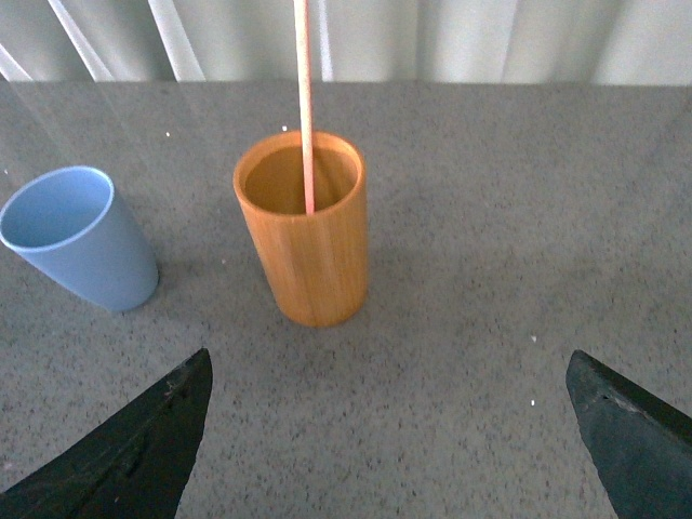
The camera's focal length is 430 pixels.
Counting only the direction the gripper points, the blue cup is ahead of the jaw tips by nine inches.
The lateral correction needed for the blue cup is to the left.
